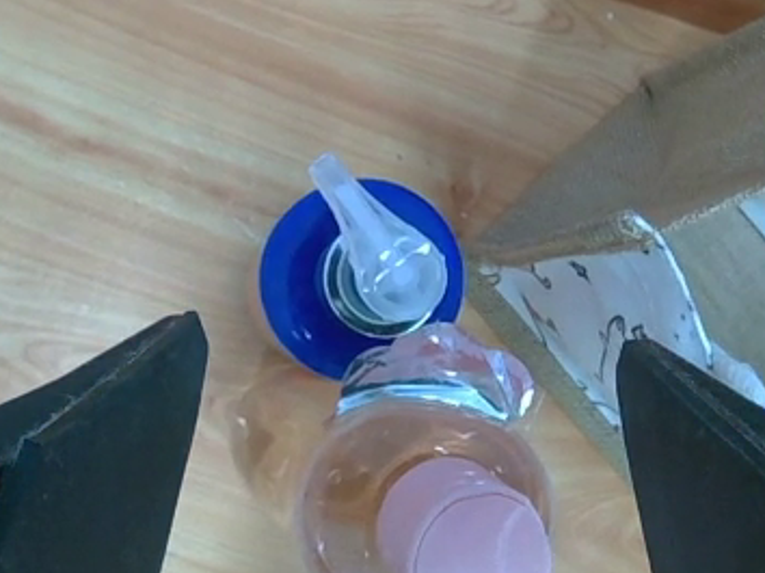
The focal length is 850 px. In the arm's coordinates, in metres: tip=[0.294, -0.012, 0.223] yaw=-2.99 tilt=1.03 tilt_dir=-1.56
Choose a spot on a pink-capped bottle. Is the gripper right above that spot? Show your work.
Pink-capped bottle: pixel (426, 483)
Going straight down, the gripper lands at: (357, 348)
Gap right in the image ≈ 0.010 m
Gap up in the image ≈ -0.027 m
Image right, in the arm's axes = (cos(yaw), sin(yaw)) = (cos(-2.99), sin(-2.99)) = (-0.989, -0.151)
Image up, in the arm's axes = (-sin(yaw), cos(yaw)) = (0.151, -0.989)
Move = gap right * image right + gap up * image up = 0.010 * (-0.989, -0.151) + (-0.027) * (0.151, -0.989) = (-0.014, 0.025) m
Goal = tip + move = (0.294, -0.012) + (-0.014, 0.025) = (0.280, 0.013) m
Length of the move = sqrt((-0.014)^2 + 0.025^2) = 0.029 m
Lined up (within 0.02 m)? 0.029 >= 0.02, so no
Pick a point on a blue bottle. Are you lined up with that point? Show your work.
Blue bottle: pixel (364, 256)
Going straight down, the gripper lands at: (357, 348)
Gap right in the image ≈ -0.003 m
Gap up in the image ≈ 0.020 m
Image right, in the arm's axes = (cos(yaw), sin(yaw)) = (cos(-2.99), sin(-2.99)) = (-0.989, -0.151)
Image up, in the arm's axes = (-sin(yaw), cos(yaw)) = (0.151, -0.989)
Move = gap right * image right + gap up * image up = -0.003 * (-0.989, -0.151) + 0.020 * (0.151, -0.989) = (0.006, -0.019) m
Goal = tip + move = (0.294, -0.012) + (0.006, -0.019) = (0.300, -0.031) m
Length of the move = sqrt(0.006^2 + (-0.019)^2) = 0.01992 m
Lined up (within 0.02 m)? 0.01992 < 0.02, so yes
